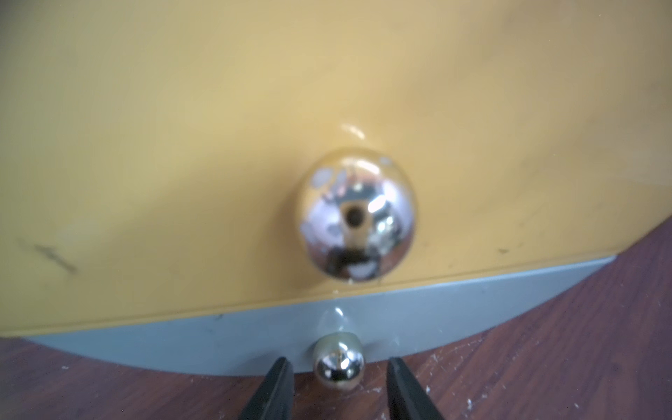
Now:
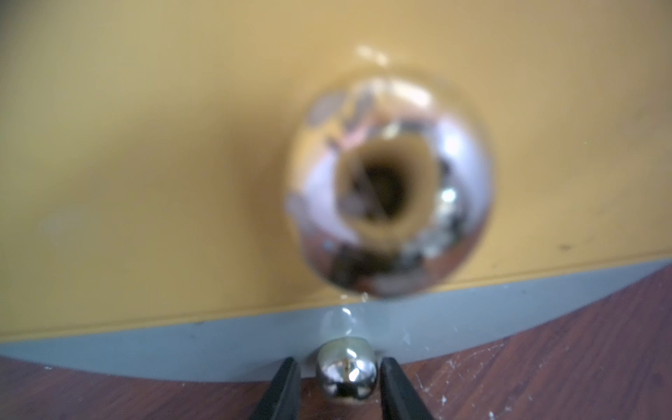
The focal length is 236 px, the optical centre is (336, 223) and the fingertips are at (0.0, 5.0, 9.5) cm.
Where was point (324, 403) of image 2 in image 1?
[320, 393]
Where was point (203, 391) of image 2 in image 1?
[210, 386]
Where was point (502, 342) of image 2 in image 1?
[480, 337]
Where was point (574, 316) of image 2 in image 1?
[544, 314]
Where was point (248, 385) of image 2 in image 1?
[251, 379]
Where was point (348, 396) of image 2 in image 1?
[340, 379]
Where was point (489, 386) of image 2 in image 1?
[468, 377]
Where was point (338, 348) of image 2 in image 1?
[332, 342]
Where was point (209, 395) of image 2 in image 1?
[215, 389]
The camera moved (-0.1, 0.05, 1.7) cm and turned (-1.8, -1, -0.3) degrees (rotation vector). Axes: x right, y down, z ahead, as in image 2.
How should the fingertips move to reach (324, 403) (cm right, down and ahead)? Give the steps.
Match in image 1: (320, 393)
Lens distortion: small
Corrected for the turn = (320, 393) rotated by (1.8, 1, 0.3) degrees = (324, 382)
Shift in y = 382 − 403 = -21 px
Pixels from centre = 382 − 223 = 159 px
Depth = (focal length × move down − pixels from centre × move ahead) / shift = (236 × 0.05 − 159 × 1.7) / (-21) = (11.8 − 270.3) / (-21) = -258.5 / (-21) = 12.3 cm
Right of the camera ≈ -0.6 cm
Down from the camera ≈ 8.7 cm
From the fingertips = (right, down, depth) − fingertips = (-0.6, 8.7, 12.3) − (0.0, 5.0, 9.5) = (-0.6, 3.7, 2.8) cm
If I closed now, would that point be between the fingertips? no
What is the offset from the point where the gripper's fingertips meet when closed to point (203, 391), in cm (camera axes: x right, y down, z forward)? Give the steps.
Match in image 1: (210, 386)
Lens distortion: small
Corrected for the turn = (210, 386) rotated by (1.8, 1, 0.3) degrees = (217, 373)
Shift in y = 373 − 391 = -18 px
Pixels from centre = 373 − 223 = 150 px
Depth = (focal length × move down − pixels from centre × move ahead) / shift = (236 × 0.05 − 150 × 1.7) / (-18) = (11.8 − 255) / (-18) = -243.2 / (-18) = 13.5 cm
Right of the camera ≈ -7.7 cm
Down from the camera ≈ 9.0 cm
From the fingertips = (right, down, depth) − fingertips = (-7.7, 9.0, 13.5) − (0.0, 5.0, 9.5) = (-7.7, 4.0, 4.0) cm
If I closed now, would that point be between the fingertips? no
